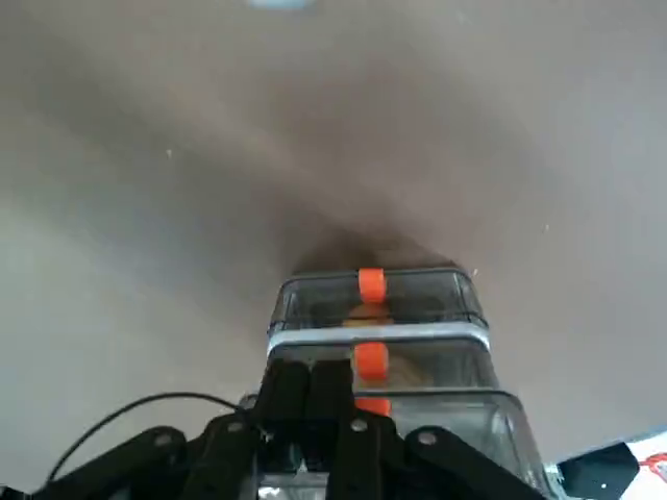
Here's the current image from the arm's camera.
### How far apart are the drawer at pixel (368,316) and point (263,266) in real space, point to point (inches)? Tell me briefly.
Somewhere around 3.3 inches.

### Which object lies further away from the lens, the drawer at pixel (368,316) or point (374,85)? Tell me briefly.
The drawer at pixel (368,316) lies farther out.

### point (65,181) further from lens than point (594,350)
no

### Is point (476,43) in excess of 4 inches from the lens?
yes

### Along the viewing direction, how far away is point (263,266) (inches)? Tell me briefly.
Its depth is about 10.9 inches.

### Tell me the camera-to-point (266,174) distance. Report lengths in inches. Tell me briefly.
Roughly 9.2 inches.

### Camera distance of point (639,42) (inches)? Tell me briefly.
Depth: 7.1 inches.

